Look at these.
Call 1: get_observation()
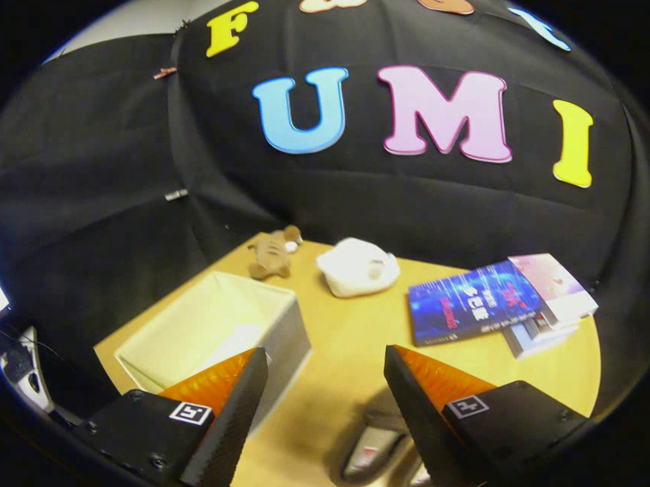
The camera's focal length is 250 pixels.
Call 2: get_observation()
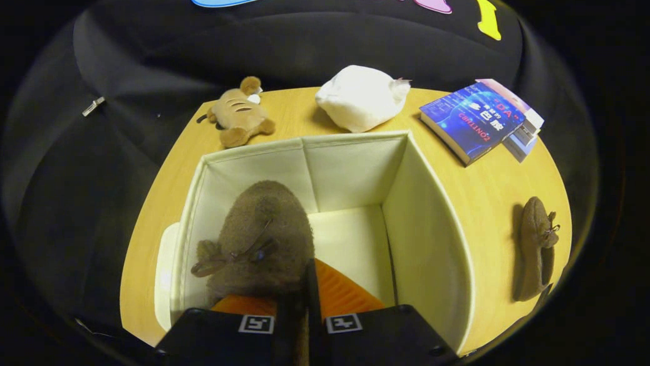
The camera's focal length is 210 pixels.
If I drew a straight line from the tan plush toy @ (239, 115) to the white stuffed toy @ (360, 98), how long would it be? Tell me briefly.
9.6 inches

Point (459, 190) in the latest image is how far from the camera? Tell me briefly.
About 12.4 inches from the camera.

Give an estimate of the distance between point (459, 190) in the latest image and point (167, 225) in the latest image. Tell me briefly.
About 21.0 inches.

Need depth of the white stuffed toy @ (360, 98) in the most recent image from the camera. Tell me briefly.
Approximately 12.5 inches.

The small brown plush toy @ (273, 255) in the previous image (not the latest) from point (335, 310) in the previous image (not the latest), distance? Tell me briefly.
About 10.5 inches, straight-line.

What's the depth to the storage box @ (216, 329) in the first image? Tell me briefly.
I'd estimate 17.7 inches.

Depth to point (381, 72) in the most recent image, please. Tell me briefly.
About 13.4 inches from the camera.

